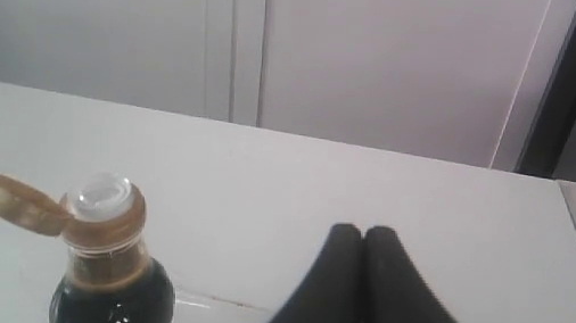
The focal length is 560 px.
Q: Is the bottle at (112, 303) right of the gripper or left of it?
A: left
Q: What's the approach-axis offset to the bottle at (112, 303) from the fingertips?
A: 5.8 inches
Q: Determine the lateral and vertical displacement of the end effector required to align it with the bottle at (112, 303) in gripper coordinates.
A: left 5.1 inches / down 4.9 inches
